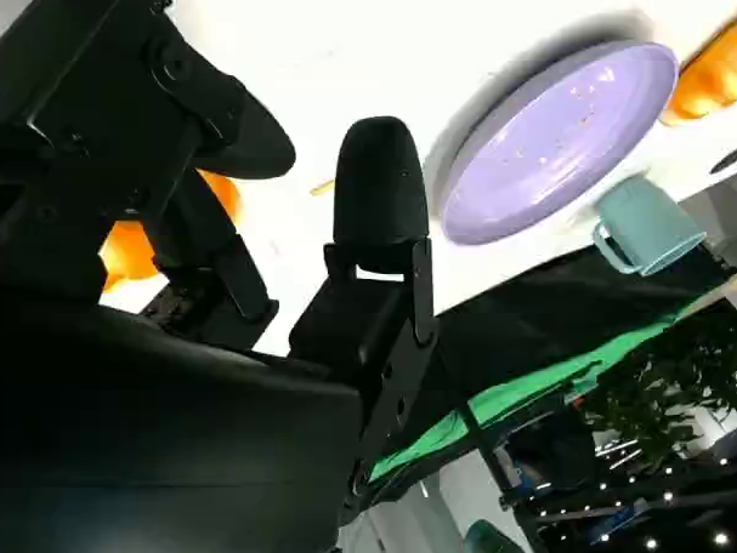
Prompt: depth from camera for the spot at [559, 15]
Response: about 0.269 m

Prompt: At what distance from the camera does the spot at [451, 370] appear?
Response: about 0.926 m

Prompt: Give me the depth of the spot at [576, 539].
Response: about 5.623 m

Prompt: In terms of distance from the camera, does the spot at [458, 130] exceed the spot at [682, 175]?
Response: no

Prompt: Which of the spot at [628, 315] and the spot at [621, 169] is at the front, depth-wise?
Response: the spot at [621, 169]

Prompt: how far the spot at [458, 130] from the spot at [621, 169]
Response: about 0.276 m

